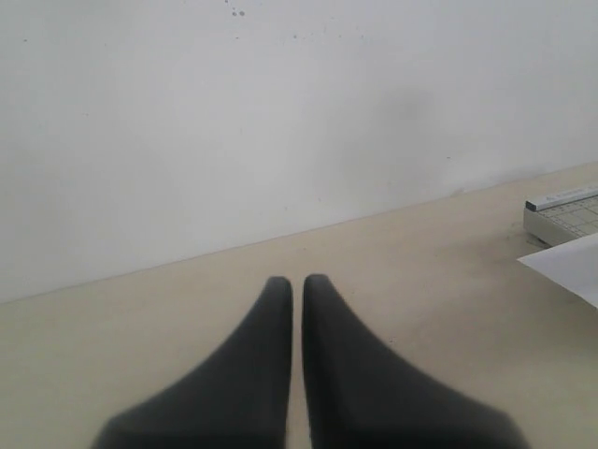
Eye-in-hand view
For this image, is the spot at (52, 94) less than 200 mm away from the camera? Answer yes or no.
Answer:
no
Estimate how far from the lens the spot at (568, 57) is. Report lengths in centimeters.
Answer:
It's about 67.4 cm away.
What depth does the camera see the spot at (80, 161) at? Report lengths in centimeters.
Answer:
The spot at (80, 161) sits about 60.4 cm away.
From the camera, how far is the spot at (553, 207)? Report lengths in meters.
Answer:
Maybe 0.573 m.
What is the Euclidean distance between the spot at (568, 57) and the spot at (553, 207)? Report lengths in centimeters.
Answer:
roughly 25.6 cm
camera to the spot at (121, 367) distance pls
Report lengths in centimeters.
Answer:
48.3 cm, roughly.
